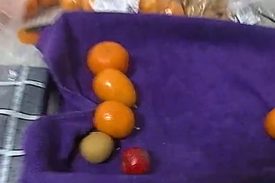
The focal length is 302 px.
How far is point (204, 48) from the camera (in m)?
0.356
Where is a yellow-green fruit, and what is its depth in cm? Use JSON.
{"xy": [96, 147], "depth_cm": 22.8}
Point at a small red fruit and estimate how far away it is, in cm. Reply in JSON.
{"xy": [135, 160], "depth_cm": 22.8}
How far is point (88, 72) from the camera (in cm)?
30.0
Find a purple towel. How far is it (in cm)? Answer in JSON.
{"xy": [200, 69], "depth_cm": 33.5}
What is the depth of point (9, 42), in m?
0.303
